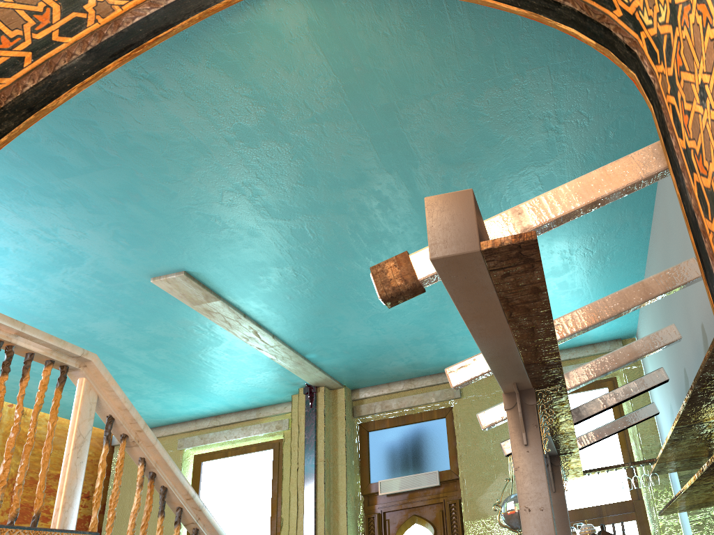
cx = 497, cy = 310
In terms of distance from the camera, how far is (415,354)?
8362 millimetres

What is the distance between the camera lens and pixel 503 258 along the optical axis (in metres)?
2.05

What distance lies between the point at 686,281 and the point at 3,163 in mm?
4693

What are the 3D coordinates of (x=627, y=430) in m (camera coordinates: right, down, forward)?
(1.87, 1.75, 8.60)

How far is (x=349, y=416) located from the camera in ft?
29.8

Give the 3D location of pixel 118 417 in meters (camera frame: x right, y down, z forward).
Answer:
(-2.65, 0.75, 4.15)

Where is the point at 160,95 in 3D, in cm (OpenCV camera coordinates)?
(-219, -137, 379)

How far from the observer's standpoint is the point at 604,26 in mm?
2488

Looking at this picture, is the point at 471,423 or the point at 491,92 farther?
the point at 471,423

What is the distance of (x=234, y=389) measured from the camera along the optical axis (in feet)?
28.2

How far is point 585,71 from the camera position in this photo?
13.5 feet

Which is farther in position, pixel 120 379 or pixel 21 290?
pixel 120 379

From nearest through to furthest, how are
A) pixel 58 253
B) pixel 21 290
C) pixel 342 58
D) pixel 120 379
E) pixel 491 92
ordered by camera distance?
pixel 342 58 < pixel 491 92 < pixel 58 253 < pixel 21 290 < pixel 120 379

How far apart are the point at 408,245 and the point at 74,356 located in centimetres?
284

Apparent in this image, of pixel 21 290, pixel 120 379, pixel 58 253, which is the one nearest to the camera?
pixel 58 253

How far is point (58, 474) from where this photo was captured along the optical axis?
8576 mm

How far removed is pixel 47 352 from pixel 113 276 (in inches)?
83.9

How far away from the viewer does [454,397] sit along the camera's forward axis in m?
9.03

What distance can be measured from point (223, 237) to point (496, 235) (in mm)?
3724

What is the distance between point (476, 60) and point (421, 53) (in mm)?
364

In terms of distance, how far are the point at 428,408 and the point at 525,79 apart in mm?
6069

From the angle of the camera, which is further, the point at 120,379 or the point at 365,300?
the point at 120,379

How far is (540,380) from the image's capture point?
3.35 m
